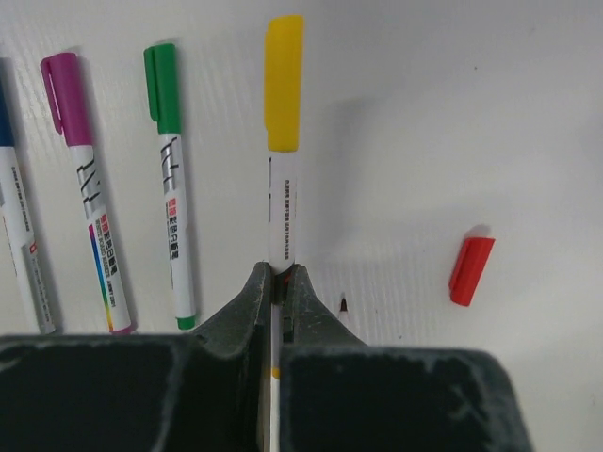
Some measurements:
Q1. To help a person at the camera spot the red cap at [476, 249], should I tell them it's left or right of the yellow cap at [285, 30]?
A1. Right

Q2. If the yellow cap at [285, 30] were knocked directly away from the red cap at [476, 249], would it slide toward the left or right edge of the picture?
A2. Left

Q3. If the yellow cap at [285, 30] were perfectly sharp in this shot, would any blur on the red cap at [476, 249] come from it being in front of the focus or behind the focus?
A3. Behind the focus

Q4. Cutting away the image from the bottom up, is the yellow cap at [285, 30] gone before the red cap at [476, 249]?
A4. No

